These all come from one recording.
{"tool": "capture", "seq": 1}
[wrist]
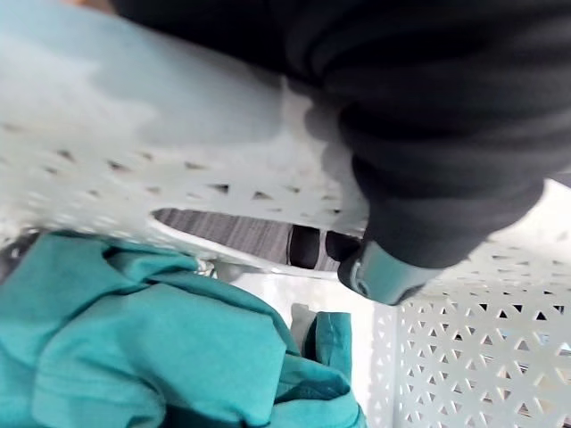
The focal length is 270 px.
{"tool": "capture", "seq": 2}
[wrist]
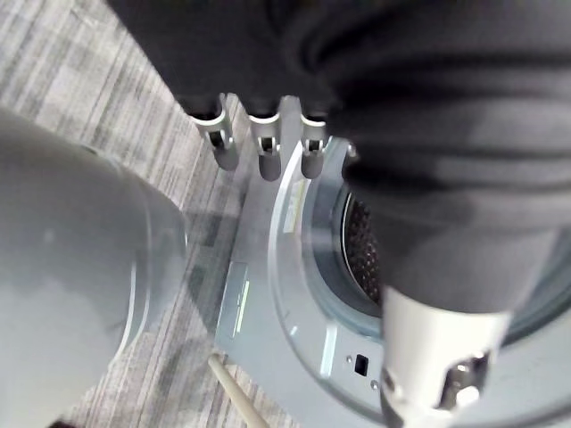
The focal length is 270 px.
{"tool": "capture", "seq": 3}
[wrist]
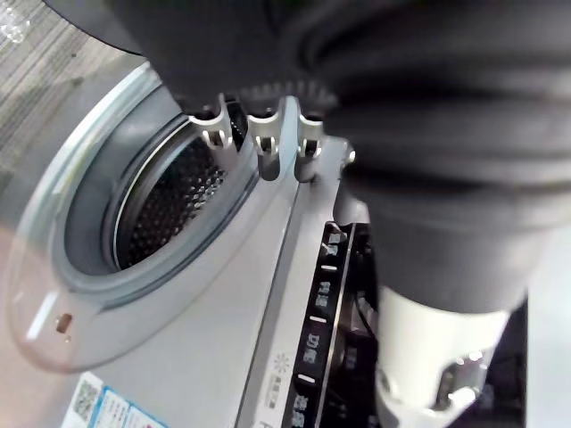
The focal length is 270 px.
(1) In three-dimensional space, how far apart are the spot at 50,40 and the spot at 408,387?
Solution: 858 millimeters
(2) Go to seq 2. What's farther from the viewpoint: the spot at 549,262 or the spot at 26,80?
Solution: the spot at 26,80
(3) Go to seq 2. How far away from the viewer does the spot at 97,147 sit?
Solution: 521 millimeters
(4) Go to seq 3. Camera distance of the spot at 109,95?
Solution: 468 millimeters
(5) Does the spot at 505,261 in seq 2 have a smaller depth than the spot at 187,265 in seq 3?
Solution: yes
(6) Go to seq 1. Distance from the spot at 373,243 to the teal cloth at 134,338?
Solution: 107 millimeters
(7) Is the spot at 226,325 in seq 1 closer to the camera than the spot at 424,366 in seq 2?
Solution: no
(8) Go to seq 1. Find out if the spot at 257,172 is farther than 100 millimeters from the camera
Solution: no
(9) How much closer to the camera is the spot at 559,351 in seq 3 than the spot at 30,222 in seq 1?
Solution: 25 millimeters
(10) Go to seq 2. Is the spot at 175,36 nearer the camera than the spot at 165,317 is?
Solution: yes
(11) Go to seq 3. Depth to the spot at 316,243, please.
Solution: 150 millimeters
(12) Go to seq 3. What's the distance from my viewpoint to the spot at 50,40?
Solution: 570 millimeters
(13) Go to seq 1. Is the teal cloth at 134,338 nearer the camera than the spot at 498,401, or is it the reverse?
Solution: the teal cloth at 134,338
